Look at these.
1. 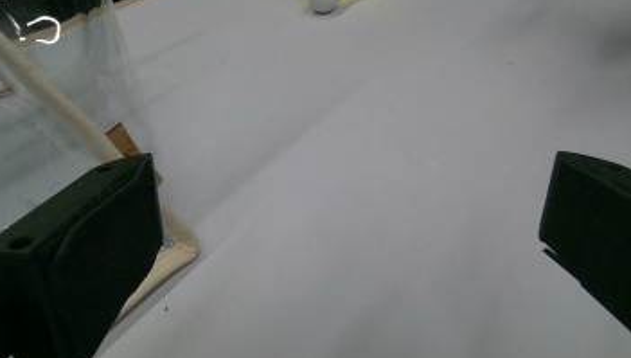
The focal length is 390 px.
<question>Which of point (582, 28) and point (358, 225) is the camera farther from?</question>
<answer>Point (582, 28).</answer>
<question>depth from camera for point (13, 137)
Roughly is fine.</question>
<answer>10 inches.</answer>
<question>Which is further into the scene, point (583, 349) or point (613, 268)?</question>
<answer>Point (583, 349).</answer>
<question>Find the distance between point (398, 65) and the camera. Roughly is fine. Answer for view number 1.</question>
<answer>11 inches.</answer>
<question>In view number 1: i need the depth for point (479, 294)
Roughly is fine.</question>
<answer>6 inches.</answer>
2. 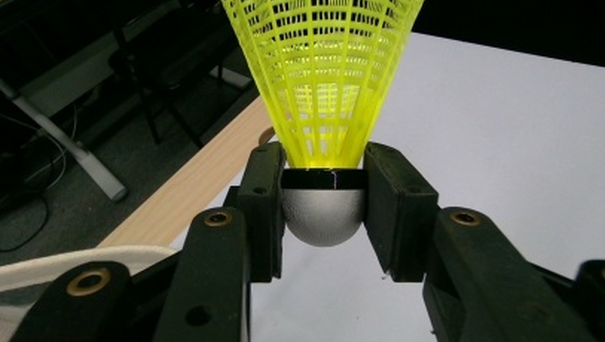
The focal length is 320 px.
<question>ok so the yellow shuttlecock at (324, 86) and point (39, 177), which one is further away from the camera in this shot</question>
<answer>Point (39, 177).</answer>
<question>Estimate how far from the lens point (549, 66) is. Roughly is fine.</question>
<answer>15 inches.</answer>
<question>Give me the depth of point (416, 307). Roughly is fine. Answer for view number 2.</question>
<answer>10 inches.</answer>
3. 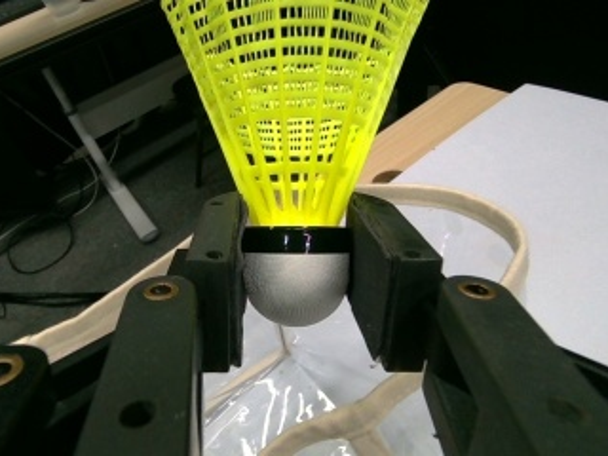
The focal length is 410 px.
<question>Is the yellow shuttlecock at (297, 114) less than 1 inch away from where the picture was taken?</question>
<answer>No.</answer>
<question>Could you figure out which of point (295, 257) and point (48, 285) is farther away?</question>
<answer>Point (48, 285).</answer>
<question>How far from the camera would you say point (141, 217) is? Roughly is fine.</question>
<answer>58 inches.</answer>
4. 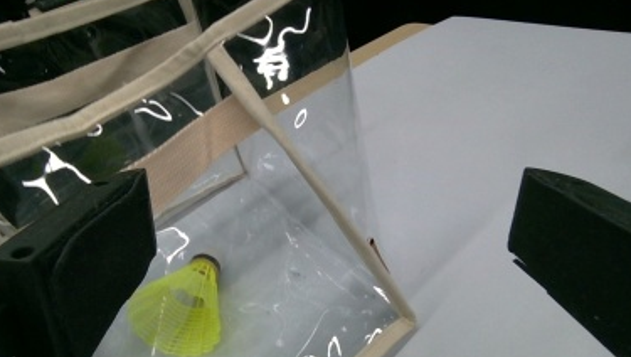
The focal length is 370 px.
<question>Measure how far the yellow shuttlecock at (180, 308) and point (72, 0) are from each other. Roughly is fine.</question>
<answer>50 inches.</answer>
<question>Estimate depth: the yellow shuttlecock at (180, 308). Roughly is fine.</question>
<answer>11 inches.</answer>
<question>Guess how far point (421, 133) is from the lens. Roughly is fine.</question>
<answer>16 inches.</answer>
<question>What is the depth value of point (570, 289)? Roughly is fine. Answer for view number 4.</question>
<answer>3 inches.</answer>
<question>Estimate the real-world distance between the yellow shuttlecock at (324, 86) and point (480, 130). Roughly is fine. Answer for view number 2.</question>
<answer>13 inches.</answer>
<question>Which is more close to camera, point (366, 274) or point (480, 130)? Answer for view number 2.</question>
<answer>Point (366, 274).</answer>
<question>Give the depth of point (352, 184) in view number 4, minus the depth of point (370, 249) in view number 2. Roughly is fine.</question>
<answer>3 inches.</answer>
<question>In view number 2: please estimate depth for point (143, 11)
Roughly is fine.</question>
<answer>36 inches.</answer>
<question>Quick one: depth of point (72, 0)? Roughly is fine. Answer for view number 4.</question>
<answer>44 inches.</answer>
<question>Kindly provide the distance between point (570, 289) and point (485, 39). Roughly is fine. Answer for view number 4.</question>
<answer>23 inches.</answer>
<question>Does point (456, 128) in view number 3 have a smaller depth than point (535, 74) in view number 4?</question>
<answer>No.</answer>
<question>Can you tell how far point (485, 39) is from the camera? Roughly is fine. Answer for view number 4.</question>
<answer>22 inches.</answer>
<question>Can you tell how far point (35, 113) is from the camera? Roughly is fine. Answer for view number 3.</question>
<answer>57 inches.</answer>
